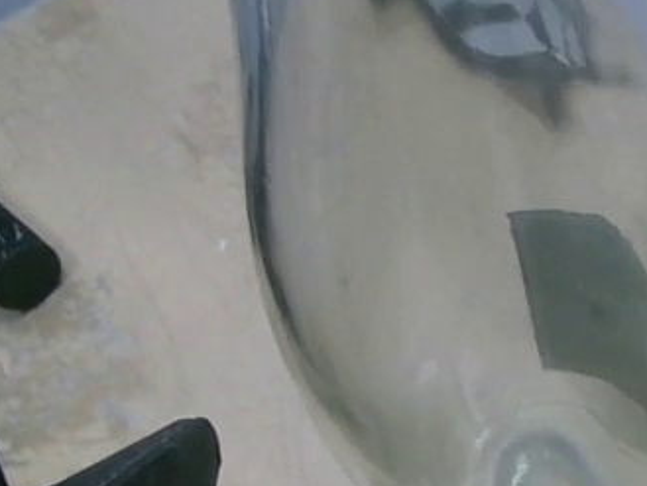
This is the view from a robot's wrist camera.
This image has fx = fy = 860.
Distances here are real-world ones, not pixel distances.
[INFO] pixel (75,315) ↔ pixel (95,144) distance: 12.3 cm.
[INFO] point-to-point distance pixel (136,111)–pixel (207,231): 11.7 cm.
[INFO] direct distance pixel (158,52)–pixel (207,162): 11.3 cm.
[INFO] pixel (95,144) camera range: 53.8 cm.
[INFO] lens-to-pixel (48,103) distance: 57.6 cm.
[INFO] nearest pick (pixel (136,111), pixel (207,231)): Pixel (207,231).
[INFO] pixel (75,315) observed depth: 45.9 cm.
